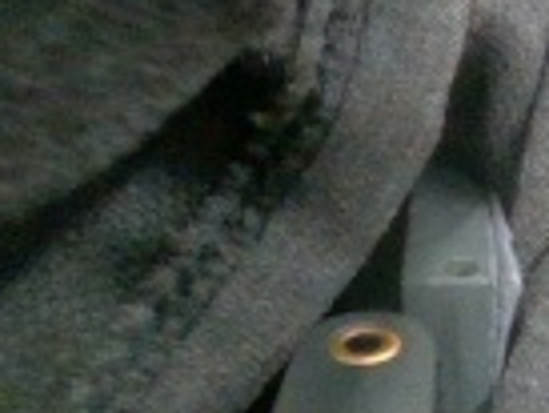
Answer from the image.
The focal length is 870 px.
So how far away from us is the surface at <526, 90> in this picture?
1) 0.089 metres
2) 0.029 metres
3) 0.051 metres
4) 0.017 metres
1
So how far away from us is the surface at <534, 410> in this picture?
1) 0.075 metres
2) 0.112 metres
1
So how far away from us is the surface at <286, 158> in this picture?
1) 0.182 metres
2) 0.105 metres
2
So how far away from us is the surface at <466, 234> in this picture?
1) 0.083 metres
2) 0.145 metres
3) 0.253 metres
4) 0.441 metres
1
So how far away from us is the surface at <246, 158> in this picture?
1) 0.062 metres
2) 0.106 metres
2
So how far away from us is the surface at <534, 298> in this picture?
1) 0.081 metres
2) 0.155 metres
1
